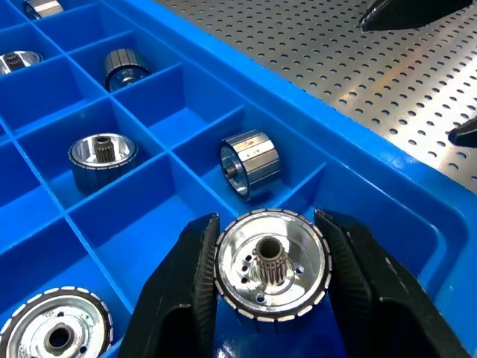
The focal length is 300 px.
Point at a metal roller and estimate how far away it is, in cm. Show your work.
Position in the image: (249, 154)
Endpoints: (241, 134), (261, 195)
Size in pixels = √((261 − 241)² + (195 − 134)²) = 64 px
Actual size ≈ 3.3 cm
Distance from the camera = focal length × actual size ÷ size in pixels = 300 × 3.3 ÷ 64 = 15.5 cm
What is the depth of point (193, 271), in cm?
7.3
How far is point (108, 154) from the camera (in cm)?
15.6
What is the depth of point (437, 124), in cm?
23.3
